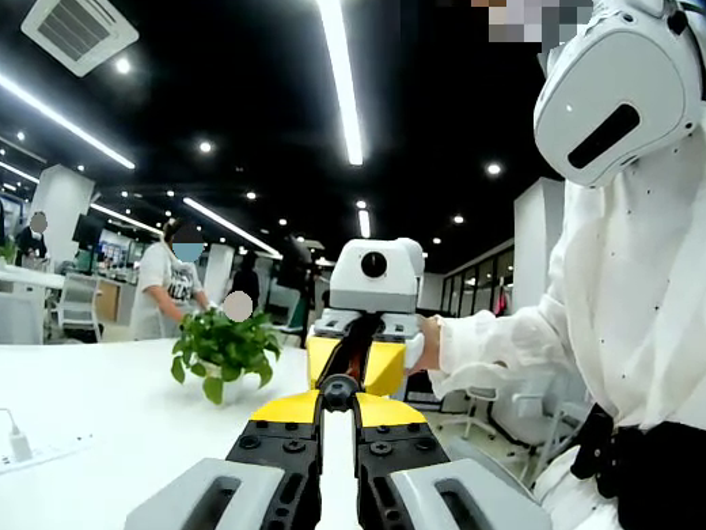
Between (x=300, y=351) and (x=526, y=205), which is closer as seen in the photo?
(x=300, y=351)

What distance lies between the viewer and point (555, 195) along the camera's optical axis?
2354 mm

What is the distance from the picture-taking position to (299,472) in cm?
5.9

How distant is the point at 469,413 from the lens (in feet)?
7.891

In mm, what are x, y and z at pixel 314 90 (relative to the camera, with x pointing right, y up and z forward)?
(-341, 1673, 2375)

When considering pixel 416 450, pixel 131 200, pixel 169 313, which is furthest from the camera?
pixel 131 200

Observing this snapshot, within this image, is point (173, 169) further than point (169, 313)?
Yes

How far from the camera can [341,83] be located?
6.461 ft

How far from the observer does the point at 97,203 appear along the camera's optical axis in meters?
4.029

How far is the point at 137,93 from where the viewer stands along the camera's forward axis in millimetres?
2143

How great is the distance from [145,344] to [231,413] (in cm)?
75.6

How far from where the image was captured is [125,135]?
284.5 cm

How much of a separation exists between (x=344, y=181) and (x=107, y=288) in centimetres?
413.5

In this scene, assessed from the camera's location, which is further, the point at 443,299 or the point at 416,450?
the point at 443,299

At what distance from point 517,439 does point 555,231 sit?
1.895 m

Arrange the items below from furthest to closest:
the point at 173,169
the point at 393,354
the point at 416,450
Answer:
the point at 173,169, the point at 393,354, the point at 416,450

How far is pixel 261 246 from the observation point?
17.743 ft

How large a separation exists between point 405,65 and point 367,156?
143.6cm

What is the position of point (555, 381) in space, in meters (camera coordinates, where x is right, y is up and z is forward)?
(1.451, -0.795, 1.534)

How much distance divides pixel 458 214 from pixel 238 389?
4.201 meters

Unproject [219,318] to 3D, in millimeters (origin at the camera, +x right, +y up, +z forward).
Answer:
(-383, -154, 754)

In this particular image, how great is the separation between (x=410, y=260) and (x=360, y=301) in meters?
0.061

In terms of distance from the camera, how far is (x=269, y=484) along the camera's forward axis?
0.051m
